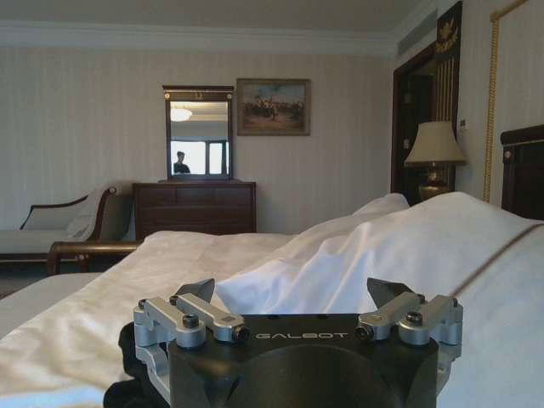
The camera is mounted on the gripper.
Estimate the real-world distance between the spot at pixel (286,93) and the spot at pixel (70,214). 2.58 meters
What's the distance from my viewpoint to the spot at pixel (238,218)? 3.23 meters
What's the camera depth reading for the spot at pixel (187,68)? 3.52 meters
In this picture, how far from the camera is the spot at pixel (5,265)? 3.39 meters
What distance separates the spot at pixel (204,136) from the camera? 3.56 meters
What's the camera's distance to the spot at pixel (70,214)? 3.38 meters
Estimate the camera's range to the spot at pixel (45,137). 3.44 meters
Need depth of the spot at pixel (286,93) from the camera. 3.63 meters
